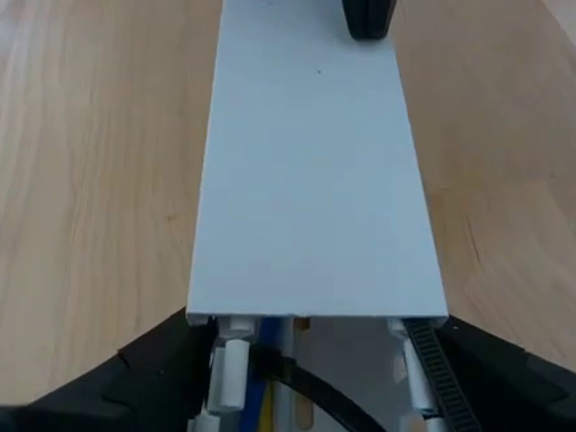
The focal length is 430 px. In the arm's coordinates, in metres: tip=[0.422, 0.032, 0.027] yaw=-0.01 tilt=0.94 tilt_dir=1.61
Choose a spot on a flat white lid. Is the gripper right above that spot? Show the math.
Flat white lid: at (309, 172)
Spot straight below the gripper: (313, 317)
Gap right in the picture ~ 0.000 m
Gap up in the picture ~ 0.024 m
Picture right, in the arm's axes = (cos(yaw), sin(yaw)) = (cos(-0.01), sin(-0.01)) = (1.000, -0.010)
Picture up, in the arm's axes = (-sin(yaw), cos(yaw)) = (0.010, 1.000)
Move = gap right * picture right + gap up * picture up = 0.000 * (1.000, -0.010) + 0.024 * (0.010, 1.000) = (0.000, 0.024) m
New position = tip + move = (0.422, 0.032) + (0.000, 0.024) = (0.422, 0.056) m
Length of the move = sqrt(0.000**2 + 0.024**2) = 0.024 m
Lined up (within 0.02 m)? 0.024 >= 0.02, so no
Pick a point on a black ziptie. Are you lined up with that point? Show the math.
Black ziptie: at (343, 406)
Spot straight below the gripper: (313, 317)
Gap right in the picture ~ 0.006 m
Gap up in the picture ~ -0.020 m
Picture right, in the arm's axes = (cos(yaw), sin(yaw)) = (cos(-0.01), sin(-0.01)) = (1.000, -0.010)
Picture up, in the arm's axes = (-sin(yaw), cos(yaw)) = (0.010, 1.000)
Move = gap right * picture right + gap up * picture up = 0.006 * (1.000, -0.010) + (-0.020) * (0.010, 1.000) = (0.006, -0.020) m
New position = tip + move = (0.422, 0.032) + (0.006, -0.020) = (0.428, 0.012) m
Length of the move = sqrt(0.006**2 + (-0.020)**2) = 0.021 m
Lined up (within 0.02 m)? 0.021 >= 0.02, so no
